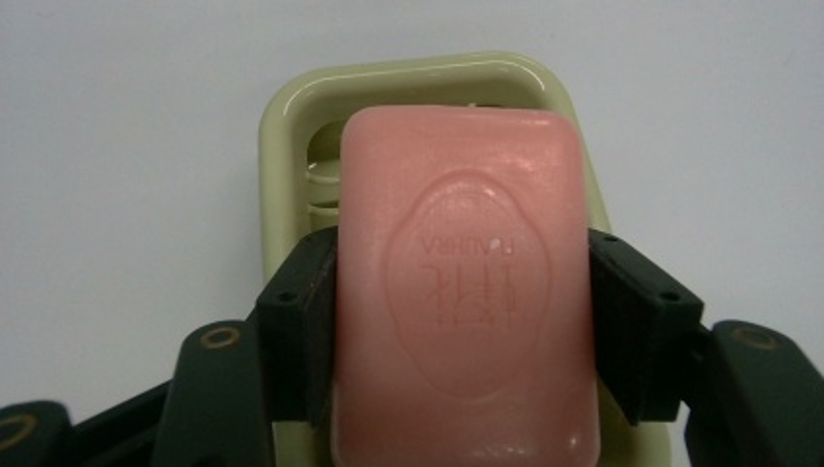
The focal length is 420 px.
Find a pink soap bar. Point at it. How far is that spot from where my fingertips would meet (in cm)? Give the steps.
Where the fingertips would meet: at (450, 257), depth ≈ 11.2 cm
Pink soap bar: at (465, 386), depth ≈ 7.5 cm
Forward = object depth - fingertip depth = 7.5 - 11.2 = -3.7 cm
Right of the fingertips ≈ -0.1 cm
Down from the fingertips ≈ 2.1 cm
Distance = sqrt(forward^2 + right^2 + down^2) = sqrt((-3.7)^2 + (-0.1)^2 + 2.1^2) = 4.3 cm
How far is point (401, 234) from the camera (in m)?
0.08
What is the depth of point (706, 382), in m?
0.07
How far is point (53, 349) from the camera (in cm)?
12.1
